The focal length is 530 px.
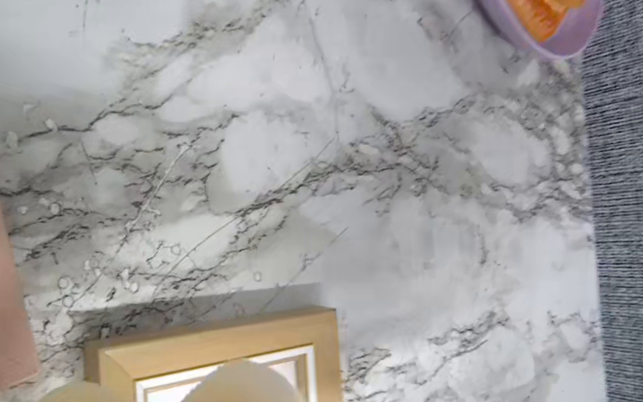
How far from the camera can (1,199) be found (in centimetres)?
20.2

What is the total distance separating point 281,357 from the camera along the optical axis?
282mm

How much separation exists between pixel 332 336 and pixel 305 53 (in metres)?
0.158

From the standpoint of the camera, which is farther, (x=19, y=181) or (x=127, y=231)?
(x=127, y=231)

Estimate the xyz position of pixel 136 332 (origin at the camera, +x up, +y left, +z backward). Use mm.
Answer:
(-60, 91, -241)

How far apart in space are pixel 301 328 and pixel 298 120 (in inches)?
4.52

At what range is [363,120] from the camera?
35.8 centimetres

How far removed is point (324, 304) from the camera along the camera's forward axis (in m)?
0.325

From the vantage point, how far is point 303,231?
31.8 cm

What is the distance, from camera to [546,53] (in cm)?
46.4

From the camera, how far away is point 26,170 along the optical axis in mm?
211

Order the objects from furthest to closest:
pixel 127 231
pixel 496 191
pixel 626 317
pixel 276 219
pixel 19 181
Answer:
pixel 626 317
pixel 496 191
pixel 276 219
pixel 127 231
pixel 19 181

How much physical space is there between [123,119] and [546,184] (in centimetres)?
39.1

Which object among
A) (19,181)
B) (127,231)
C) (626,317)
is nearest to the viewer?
(19,181)

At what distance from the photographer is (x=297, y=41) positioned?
1.064 feet

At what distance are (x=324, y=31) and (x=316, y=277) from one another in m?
0.142

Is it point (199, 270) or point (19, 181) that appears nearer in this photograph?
point (19, 181)

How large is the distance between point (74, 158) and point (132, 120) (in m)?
0.035

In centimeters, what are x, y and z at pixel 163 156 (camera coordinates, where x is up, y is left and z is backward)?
(2.1, 8.1, -25.8)

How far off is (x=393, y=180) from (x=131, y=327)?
0.669 ft

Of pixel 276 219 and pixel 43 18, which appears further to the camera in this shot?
pixel 276 219

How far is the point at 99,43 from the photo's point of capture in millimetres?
238

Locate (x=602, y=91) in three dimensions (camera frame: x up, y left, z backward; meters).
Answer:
(0.104, -0.281, -0.630)
